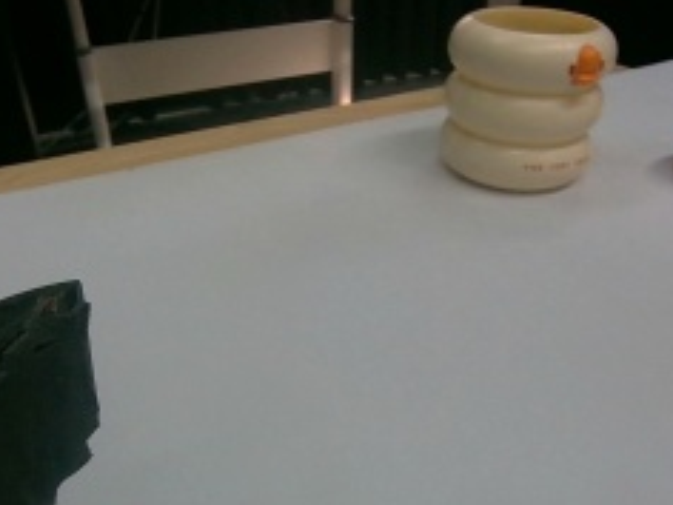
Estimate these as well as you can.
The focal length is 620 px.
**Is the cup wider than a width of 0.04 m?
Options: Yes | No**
Yes

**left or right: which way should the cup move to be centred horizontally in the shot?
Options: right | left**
left

